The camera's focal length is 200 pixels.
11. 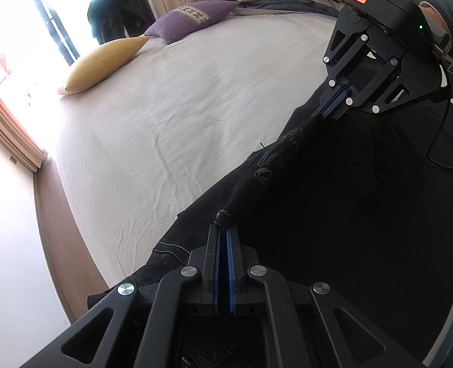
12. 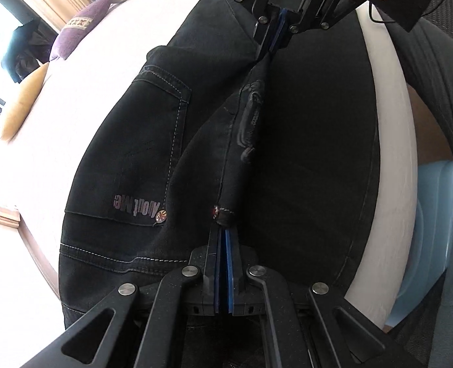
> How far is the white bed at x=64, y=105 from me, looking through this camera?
About 32.3cm.
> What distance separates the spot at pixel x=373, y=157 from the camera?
About 13.8cm.
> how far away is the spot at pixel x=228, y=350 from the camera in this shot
About 9.3cm.
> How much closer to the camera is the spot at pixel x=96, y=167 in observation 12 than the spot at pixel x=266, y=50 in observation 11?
34.8cm.
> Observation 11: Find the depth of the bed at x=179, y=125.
About 35.0cm.
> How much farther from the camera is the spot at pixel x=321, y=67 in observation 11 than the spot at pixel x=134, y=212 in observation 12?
25.7cm.
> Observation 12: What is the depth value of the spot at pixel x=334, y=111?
About 15.2cm.
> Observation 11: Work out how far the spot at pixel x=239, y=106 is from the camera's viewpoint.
About 34.7cm.
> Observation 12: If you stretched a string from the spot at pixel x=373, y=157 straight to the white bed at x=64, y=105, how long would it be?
About 54.4cm.
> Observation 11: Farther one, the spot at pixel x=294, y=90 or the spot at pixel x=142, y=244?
The spot at pixel x=294, y=90.
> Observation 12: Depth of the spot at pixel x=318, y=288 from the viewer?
About 6.7cm.
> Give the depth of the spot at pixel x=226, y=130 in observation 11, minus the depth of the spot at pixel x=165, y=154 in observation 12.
18.4cm.
